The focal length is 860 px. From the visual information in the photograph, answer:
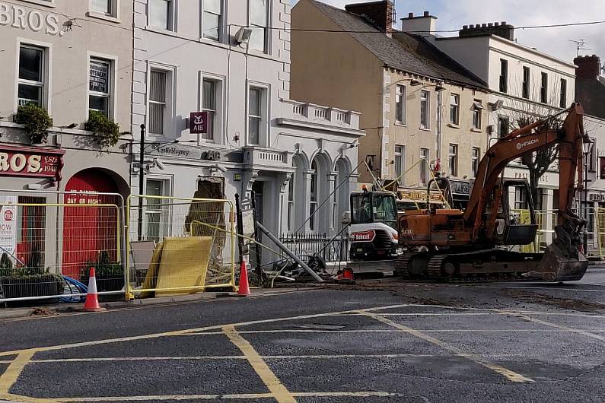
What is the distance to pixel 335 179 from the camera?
107 feet

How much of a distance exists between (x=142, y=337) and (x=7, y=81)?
1205cm

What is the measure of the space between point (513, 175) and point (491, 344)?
1410 inches

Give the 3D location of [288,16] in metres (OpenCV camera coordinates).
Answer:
(-0.51, -6.49, 30.16)

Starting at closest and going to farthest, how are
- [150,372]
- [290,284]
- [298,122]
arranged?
[150,372] → [290,284] → [298,122]

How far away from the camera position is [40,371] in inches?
353

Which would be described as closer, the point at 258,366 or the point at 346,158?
the point at 258,366

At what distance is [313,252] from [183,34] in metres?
8.46

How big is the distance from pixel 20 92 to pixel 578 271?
572 inches

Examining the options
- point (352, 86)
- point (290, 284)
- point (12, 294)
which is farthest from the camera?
point (352, 86)

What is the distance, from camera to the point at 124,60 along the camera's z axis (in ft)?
78.9

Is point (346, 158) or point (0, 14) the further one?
point (346, 158)

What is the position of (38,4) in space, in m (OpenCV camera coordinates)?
(-6.71, -5.01, 21.86)

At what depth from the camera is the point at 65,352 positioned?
10.2m

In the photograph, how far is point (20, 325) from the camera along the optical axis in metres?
12.8

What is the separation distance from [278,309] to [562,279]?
8.82 metres

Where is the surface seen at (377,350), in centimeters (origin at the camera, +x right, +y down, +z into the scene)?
(91, 182, 1050)

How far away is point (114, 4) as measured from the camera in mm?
23844

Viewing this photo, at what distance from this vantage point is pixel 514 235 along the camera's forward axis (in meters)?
22.5

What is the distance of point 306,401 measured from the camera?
7711mm

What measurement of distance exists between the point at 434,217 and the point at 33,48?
1132cm

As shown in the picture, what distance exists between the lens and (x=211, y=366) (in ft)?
30.7

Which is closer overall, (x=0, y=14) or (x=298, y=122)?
(x=0, y=14)
